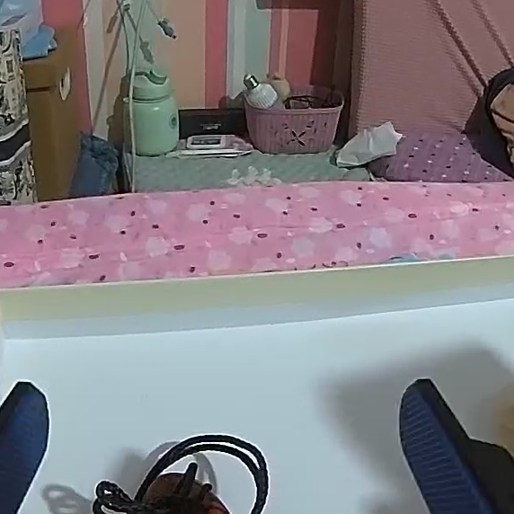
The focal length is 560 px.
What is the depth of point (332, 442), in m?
0.227
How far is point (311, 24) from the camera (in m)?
1.069
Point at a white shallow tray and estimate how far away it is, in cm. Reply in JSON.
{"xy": [303, 366], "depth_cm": 26.1}
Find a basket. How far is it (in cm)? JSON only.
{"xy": [278, 130], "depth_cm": 106.4}
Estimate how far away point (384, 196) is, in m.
0.367
